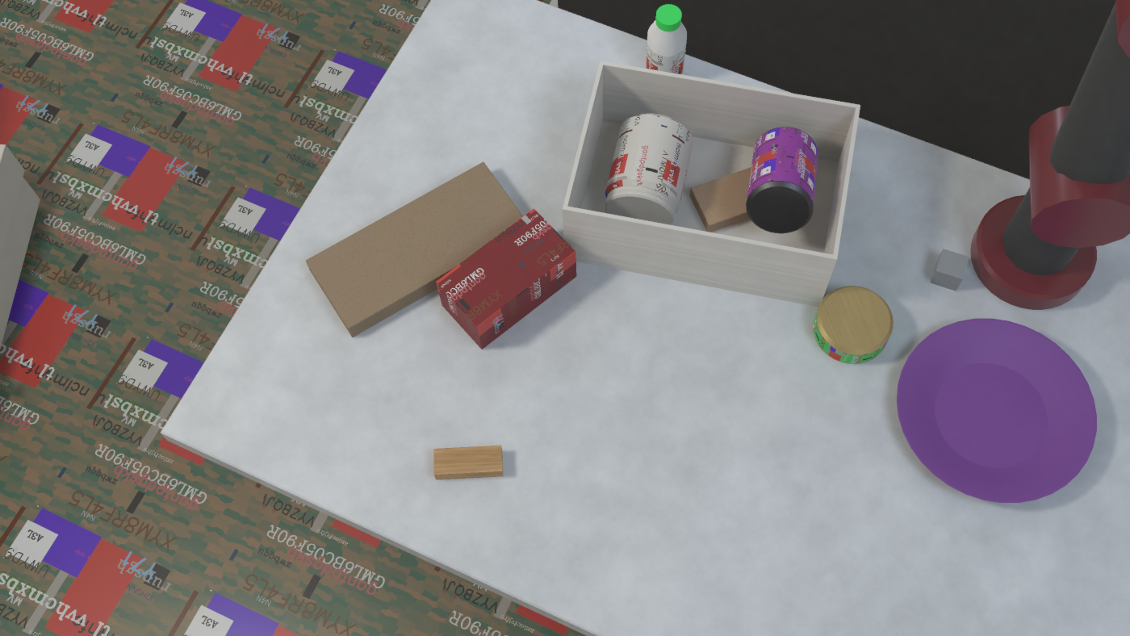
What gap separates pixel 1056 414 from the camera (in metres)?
1.434

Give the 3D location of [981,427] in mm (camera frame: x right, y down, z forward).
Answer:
(457, 120, 1434)

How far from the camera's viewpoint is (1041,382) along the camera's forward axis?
1.450 m

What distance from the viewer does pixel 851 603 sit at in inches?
53.55

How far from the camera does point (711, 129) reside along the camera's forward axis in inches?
62.04

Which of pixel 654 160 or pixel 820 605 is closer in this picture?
pixel 820 605

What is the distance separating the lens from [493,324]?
145.7cm

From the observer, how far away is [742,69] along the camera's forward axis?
7.174 feet

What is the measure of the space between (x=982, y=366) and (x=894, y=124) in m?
0.769

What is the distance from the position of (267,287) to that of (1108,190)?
92.0 centimetres

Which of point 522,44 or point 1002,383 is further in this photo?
point 522,44

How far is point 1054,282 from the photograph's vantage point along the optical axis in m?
1.471

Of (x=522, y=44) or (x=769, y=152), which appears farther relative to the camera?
(x=522, y=44)

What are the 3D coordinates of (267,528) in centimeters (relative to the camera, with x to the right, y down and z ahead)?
(-51.8, 36.6, 227.7)

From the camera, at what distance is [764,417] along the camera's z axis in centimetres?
144.8

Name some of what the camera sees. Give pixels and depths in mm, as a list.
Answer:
- can (782, 180): 1426 mm
- block (468, 462): 1414 mm

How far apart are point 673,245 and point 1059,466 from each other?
476mm

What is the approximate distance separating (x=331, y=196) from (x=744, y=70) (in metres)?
0.884
